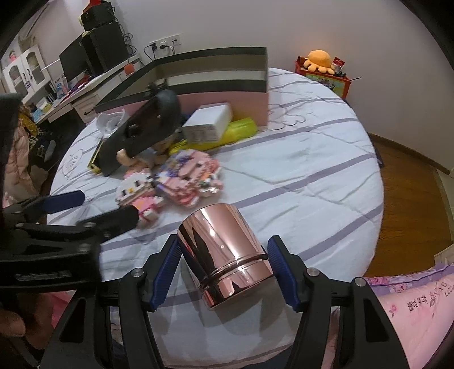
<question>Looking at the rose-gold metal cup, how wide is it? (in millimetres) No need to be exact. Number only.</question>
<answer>41</answer>
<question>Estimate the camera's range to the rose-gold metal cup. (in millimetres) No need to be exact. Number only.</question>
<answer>83</answer>
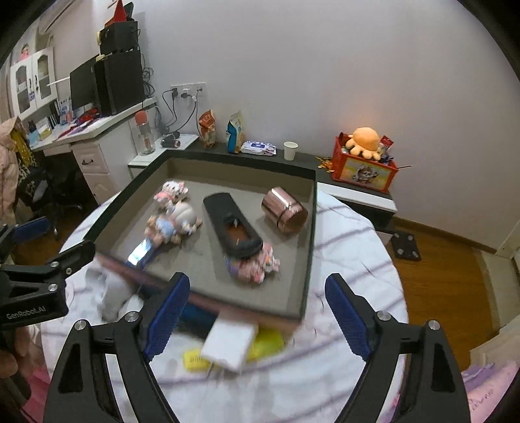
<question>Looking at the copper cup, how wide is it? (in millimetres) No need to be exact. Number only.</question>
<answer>42</answer>
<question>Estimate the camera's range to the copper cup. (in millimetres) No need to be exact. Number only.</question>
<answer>256</answer>
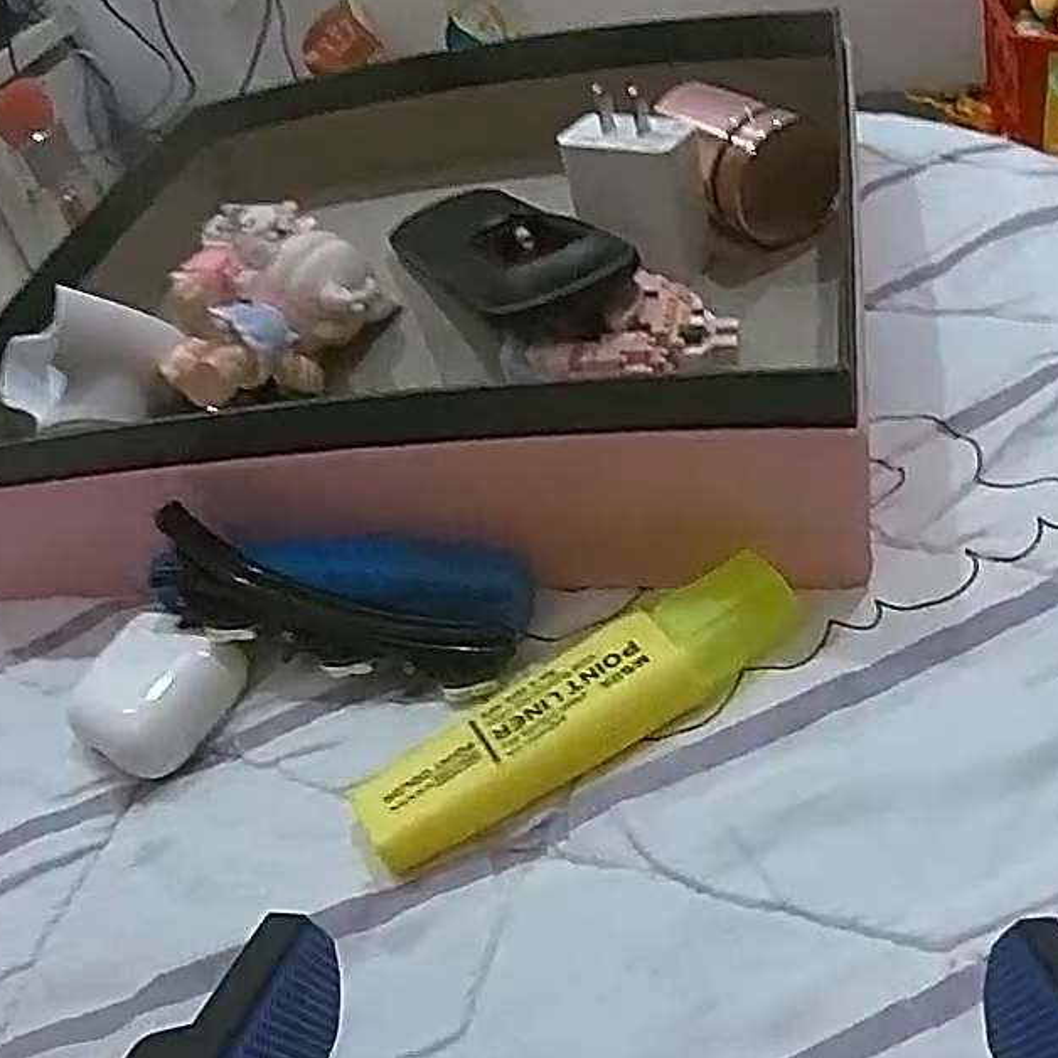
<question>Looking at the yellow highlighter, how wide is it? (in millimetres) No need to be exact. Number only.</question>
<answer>25</answer>
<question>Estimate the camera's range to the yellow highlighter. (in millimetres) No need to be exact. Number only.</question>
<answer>211</answer>
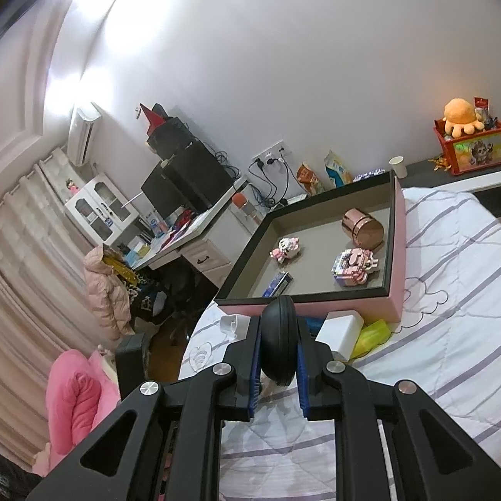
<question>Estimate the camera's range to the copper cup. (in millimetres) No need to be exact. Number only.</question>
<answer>295</answer>
